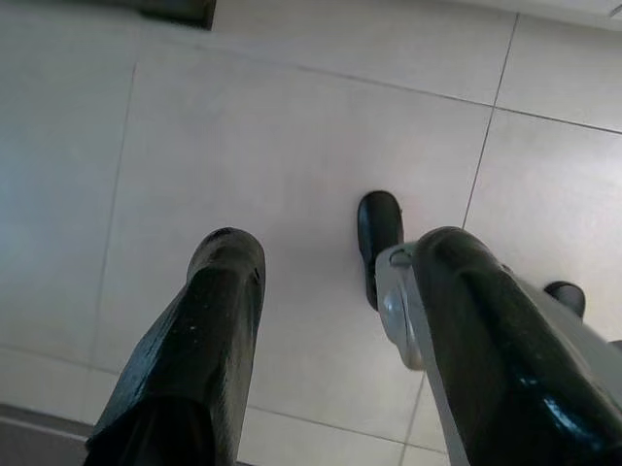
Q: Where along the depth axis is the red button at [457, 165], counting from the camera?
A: This photo doesn't show any red button.
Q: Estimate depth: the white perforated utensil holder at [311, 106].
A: I don't see any white perforated utensil holder in this image.
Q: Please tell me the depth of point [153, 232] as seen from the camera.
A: Approx. 65.7 centimeters.
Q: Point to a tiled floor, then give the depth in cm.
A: [243, 147], 63.1 centimeters
